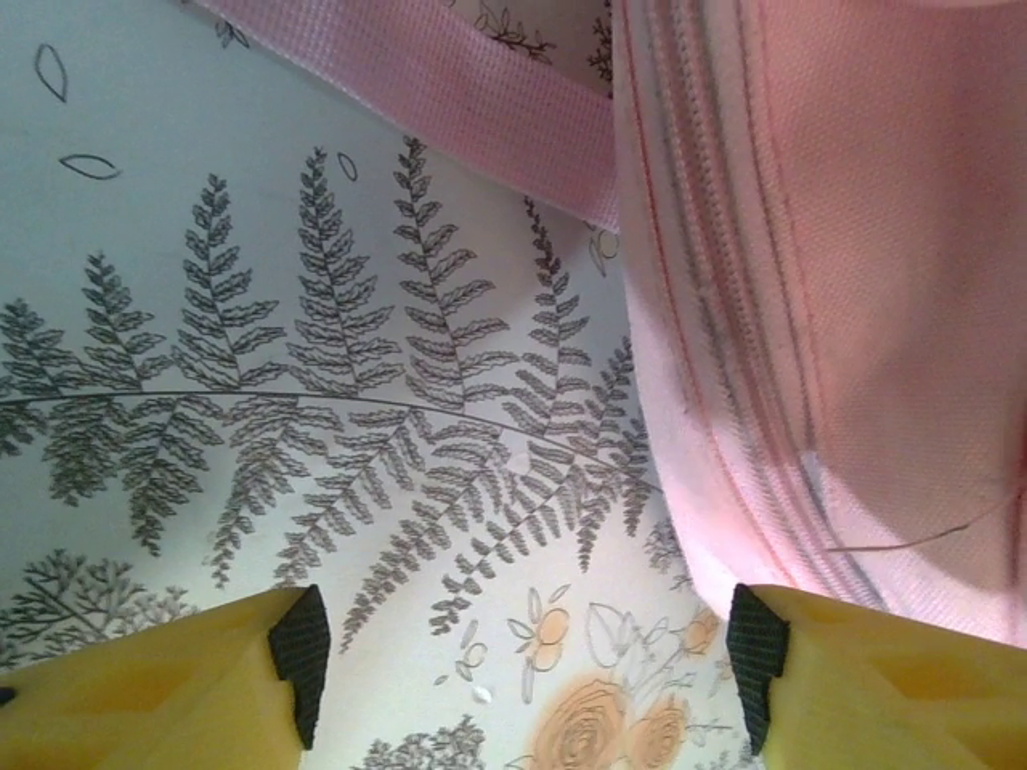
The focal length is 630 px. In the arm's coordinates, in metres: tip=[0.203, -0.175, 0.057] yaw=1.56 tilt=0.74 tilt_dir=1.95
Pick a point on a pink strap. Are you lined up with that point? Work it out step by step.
Pink strap: at (487, 105)
Where the gripper would land if lowered vertically: (386, 523)
Error right in the image ≈ 0.025 m
Error up in the image ≈ 0.083 m
Image right, in the arm's axes = (cos(yaw), sin(yaw)) = (cos(1.56), sin(1.56)) = (0.011, 1.000)
Image up, in the arm's axes = (-sin(yaw), cos(yaw)) = (-1.000, 0.011)
Move = error right × image right + error up × image up = 0.025 × (0.011, 1.000) + 0.083 × (-1.000, 0.011) = (-0.083, 0.026) m
Goal = tip + move = (0.203, -0.175) + (-0.083, 0.026) = (0.120, -0.149) m
Distance to move = √((-0.083)² + 0.026²) = 0.087 m
Lined up (within 0.02 m)? 0.087 ≥ 0.02, so no
